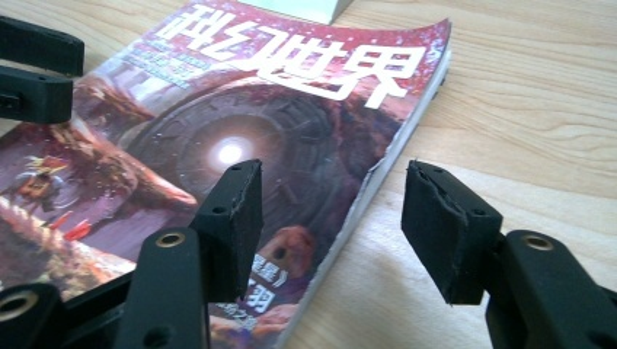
<question>Distance of the spot at pixel (507, 226) relative to the spot at pixel (437, 323)? In centimeters, please.</question>
<answer>4.9 cm</answer>
<question>What's the distance to the spot at pixel (435, 55) from the camera position? In centimeters, please.</question>
<answer>14.2 cm</answer>
<question>Let me know the depth of the spot at pixel (437, 323). In centimeters, please.</question>
<answer>10.9 cm</answer>
<question>I'd like the distance from the camera to the spot at pixel (585, 26). In centimeters, please.</question>
<answer>18.4 cm</answer>
<question>What distance separates the spot at pixel (507, 226) from the camera? In centimeters, please.</question>
<answer>12.5 cm</answer>
<question>Distance, the spot at pixel (125, 130) to the spot at pixel (214, 281)? In centimeters, please.</question>
<answer>12.5 cm</answer>
